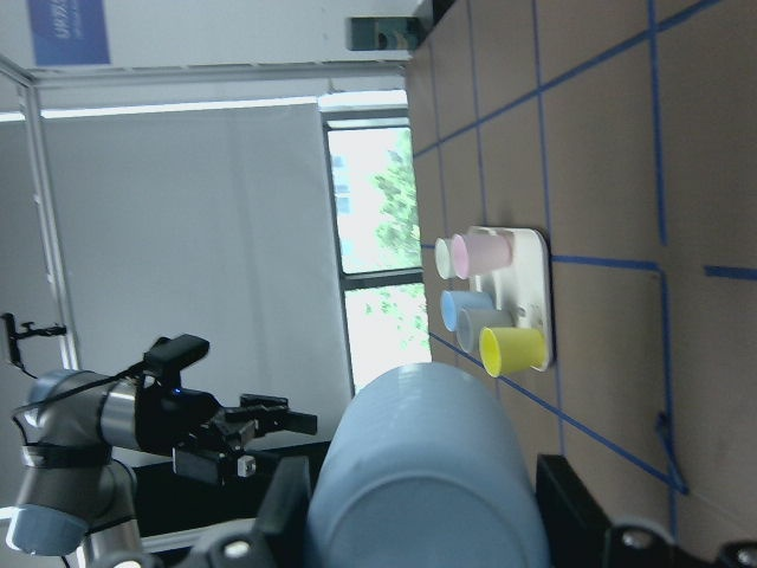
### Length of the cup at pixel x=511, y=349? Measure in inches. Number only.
4.1

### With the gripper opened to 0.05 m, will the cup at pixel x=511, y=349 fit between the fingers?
No.

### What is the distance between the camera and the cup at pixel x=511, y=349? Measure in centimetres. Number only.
82.3

